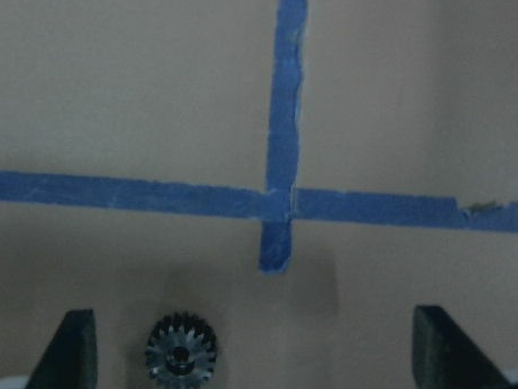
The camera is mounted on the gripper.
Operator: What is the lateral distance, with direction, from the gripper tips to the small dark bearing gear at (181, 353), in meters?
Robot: left 0.022
